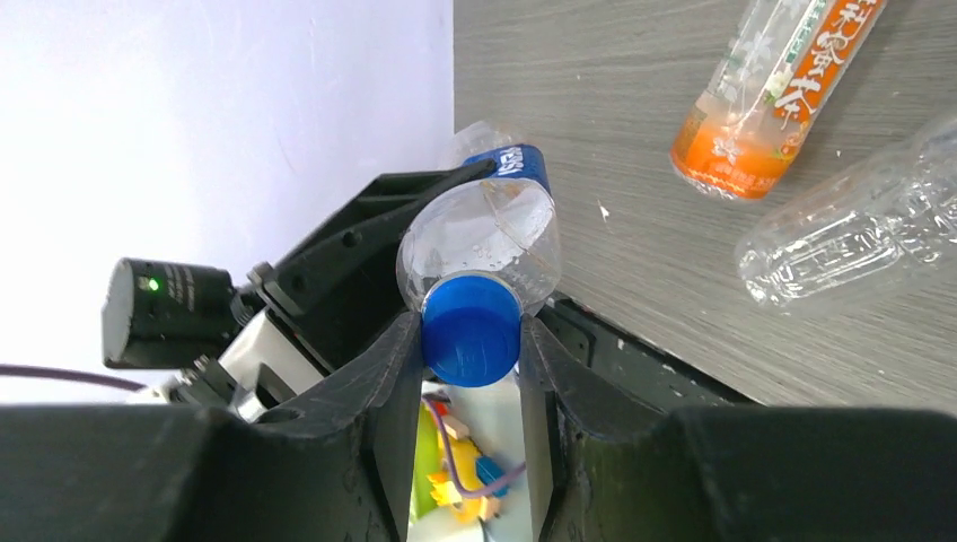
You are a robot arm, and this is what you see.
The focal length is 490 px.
Q1. If the blue cap at [473, 309] and the orange bottle at [799, 40] swapped places, would the blue cap at [473, 309] end up closer to the camera than it is now?
A1. No

Q2. If an ultrasonic sensor beside the lens pinged both, which echo would return last: the blue cap at [473, 309] or the orange bottle at [799, 40]?
A2. The orange bottle

Q3. With y measured upward from the image's bottom edge, which of the blue cap at [473, 309] or the orange bottle at [799, 40] comes first when sorting by y ascending?
A3. The blue cap

Q4. If the photo were read like a map with north at the top, which of the blue cap at [473, 309] or the orange bottle at [799, 40] would be further north?
A4. The orange bottle

